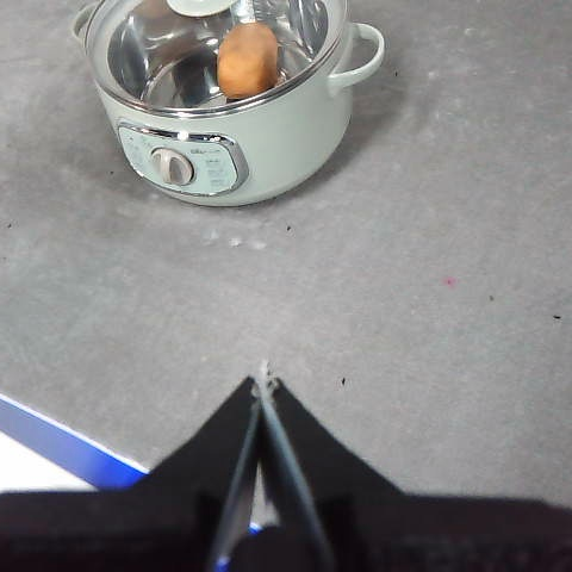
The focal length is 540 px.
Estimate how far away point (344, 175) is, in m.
0.551
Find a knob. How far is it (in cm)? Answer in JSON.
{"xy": [174, 167], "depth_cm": 47.8}
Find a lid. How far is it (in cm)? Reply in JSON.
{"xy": [153, 54], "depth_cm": 57.6}
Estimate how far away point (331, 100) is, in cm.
47.7
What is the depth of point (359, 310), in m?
0.475
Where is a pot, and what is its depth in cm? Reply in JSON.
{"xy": [211, 149], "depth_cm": 45.4}
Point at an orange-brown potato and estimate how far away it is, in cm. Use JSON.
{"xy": [248, 58], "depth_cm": 50.9}
